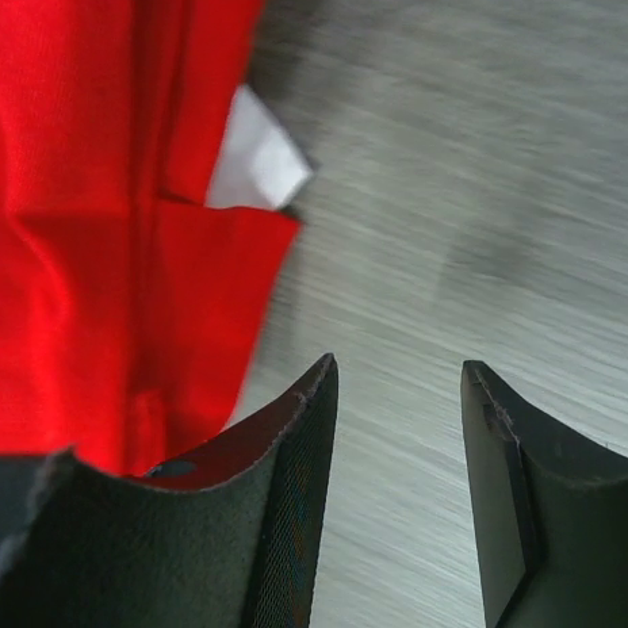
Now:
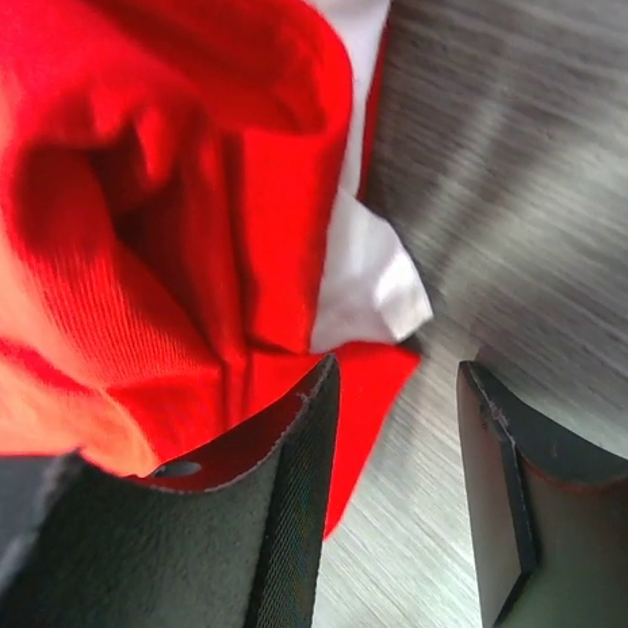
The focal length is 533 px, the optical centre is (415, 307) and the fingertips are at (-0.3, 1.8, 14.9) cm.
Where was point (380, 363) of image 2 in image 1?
[263, 229]
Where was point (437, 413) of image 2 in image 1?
[324, 278]
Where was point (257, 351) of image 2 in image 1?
[164, 200]
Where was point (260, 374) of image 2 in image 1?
[166, 223]
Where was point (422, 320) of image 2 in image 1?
[301, 185]
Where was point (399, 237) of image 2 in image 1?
[276, 115]
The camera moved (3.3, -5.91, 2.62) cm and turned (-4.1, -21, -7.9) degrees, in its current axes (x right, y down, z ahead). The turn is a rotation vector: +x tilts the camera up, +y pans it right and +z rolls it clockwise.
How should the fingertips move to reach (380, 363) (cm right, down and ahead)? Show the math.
Match in image 1: (263, 229)
Lens distortion: small
Without the rotation = (263, 229) rotated by (4.1, 21, 7.9) degrees = (476, 186)
Shift in y = 186 - 363 = -177 px
Pixels from centre = 186 - 307 = -121 px
Depth = (focal length * move down - pixels from centre * move ahead) / shift = (533 * (-5.91) - (-121) * 2.62) / (-177) = (-3150.03 - (-317.02)) / (-177) = -2833.01 / (-177) = 16.0 cm
Right of the camera = (x - centre x) * depth / focal length = (380 - 415) * 16.0 / 533 = -1.1 cm
Down from the camera = (y - centre y) * depth / focal length = (363 - 307) * 16.0 / 533 = 1.7 cm
From the fingertips = (right, down, depth) - fingertips = (-1.1, 1.7, 16.0) - (-0.3, 1.8, 14.9) = (-0.8, -0.1, 1.1) cm
Is that point where the fingertips would close? maybe
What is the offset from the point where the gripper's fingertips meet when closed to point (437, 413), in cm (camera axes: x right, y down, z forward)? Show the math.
Match in image 1: (324, 278)
Lens distortion: small
Without the rotation = (324, 278) rotated by (4.1, 21, 7.9) degrees = (529, 240)
Shift in y = 240 - 413 = -173 px
Pixels from centre = 240 - 307 = -67 px
Depth = (focal length * move down - pixels from centre * move ahead) / shift = (533 * (-5.91) - (-67) * 2.62) / (-173) = (-3150.03 - (-175.54)) / (-173) = -2974.49 / (-173) = 17.2 cm
Right of the camera = (x - centre x) * depth / focal length = (437 - 415) * 17.2 / 533 = 0.7 cm
Down from the camera = (y - centre y) * depth / focal length = (413 - 307) * 17.2 / 533 = 3.4 cm
From the fingertips = (right, down, depth) - fingertips = (0.7, 3.4, 17.2) - (-0.3, 1.8, 14.9) = (1.0, 1.6, 2.3) cm
Is that point where the fingertips would close? no
